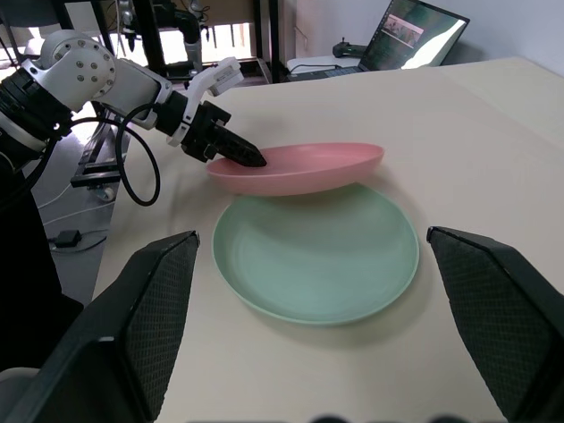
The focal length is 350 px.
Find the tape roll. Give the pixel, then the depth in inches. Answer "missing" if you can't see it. missing
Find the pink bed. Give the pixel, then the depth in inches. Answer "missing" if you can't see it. missing
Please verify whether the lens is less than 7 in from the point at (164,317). Yep
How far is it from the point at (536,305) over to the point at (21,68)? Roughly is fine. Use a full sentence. distance from the point at (536,305) to the point at (21,68) is roughly 16 in
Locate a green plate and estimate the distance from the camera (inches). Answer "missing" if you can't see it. (318,252), 13 in
